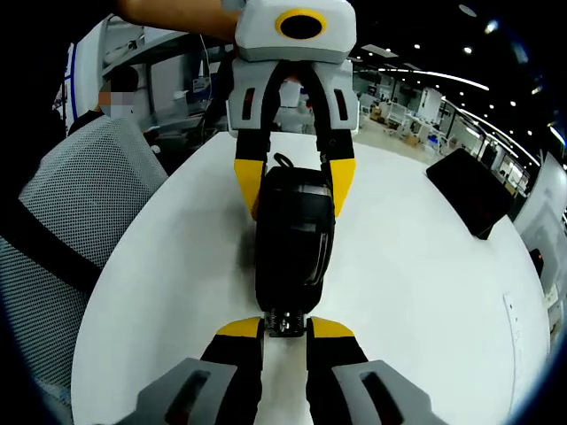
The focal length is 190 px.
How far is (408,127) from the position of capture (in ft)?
9.749

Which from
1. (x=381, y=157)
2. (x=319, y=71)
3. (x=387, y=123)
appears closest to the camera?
(x=319, y=71)

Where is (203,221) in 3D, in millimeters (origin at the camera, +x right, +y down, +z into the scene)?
(-92, -4, 196)

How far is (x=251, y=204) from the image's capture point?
14.0 centimetres

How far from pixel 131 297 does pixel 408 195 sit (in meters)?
0.417

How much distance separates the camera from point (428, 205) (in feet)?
0.886

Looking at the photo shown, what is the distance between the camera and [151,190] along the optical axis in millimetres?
241

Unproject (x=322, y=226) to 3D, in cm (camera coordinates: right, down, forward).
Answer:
(1.9, 0.0, 9.5)

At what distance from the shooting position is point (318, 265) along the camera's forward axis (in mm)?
99

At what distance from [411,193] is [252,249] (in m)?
0.300

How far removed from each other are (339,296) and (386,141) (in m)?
3.630

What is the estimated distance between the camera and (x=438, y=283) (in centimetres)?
15.8

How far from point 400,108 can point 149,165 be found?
441.6 cm

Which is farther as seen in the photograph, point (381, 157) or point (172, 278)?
point (381, 157)

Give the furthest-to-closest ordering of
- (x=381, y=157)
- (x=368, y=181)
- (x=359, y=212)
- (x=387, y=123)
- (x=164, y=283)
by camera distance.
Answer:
(x=387, y=123) → (x=381, y=157) → (x=368, y=181) → (x=359, y=212) → (x=164, y=283)

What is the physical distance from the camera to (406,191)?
0.955 feet

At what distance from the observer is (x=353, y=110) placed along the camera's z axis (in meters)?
0.116

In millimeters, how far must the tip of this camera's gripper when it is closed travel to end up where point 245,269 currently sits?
57

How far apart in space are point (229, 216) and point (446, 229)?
0.331 metres

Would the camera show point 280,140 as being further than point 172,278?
Yes

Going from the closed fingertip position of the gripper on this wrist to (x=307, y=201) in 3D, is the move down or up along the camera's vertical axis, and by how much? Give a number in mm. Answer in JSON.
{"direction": "up", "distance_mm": 75}

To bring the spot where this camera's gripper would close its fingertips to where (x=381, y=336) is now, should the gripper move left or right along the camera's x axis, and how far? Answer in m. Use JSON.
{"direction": "right", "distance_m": 0.075}

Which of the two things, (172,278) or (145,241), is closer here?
(172,278)

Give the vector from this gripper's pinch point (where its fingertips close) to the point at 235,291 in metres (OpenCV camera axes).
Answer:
(-0.046, -0.007, 0.018)

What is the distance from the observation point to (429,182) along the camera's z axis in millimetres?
344

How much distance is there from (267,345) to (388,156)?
1.600 feet

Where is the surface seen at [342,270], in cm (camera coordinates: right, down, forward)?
(5.3, 4.2, 16.7)
